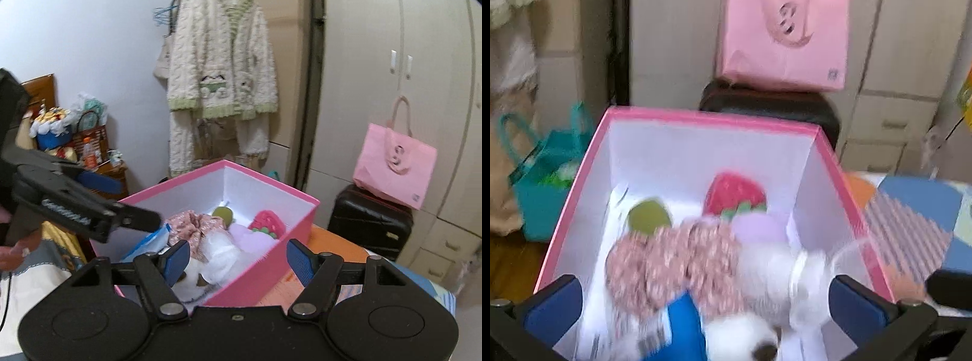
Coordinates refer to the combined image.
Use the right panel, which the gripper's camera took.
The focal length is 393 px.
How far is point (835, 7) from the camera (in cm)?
87.5
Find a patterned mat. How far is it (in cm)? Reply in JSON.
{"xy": [923, 226], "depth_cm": 42.3}
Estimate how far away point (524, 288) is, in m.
1.059
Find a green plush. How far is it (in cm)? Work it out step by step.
Pixel: (650, 215)
Edge pixels: (628, 226), (665, 208)
Size in pixels = √((665 - 628)² + (226 - 208)²) = 41 px
Actual size ≈ 3.8 cm
Distance from the camera = focal length · actual size / size in pixels = 393 · 3.8 / 41 = 36.4 cm
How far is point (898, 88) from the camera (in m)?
1.129
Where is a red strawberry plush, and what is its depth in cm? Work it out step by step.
Pixel: (734, 194)
Edge pixels: (706, 193), (765, 193)
Size in pixels = 765 - 706 = 59 px
Actual size ≈ 5.9 cm
Distance from the camera = focal length · actual size / size in pixels = 393 · 5.9 / 59 = 39.3 cm
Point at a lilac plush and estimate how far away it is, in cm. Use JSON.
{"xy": [757, 229], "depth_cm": 34.7}
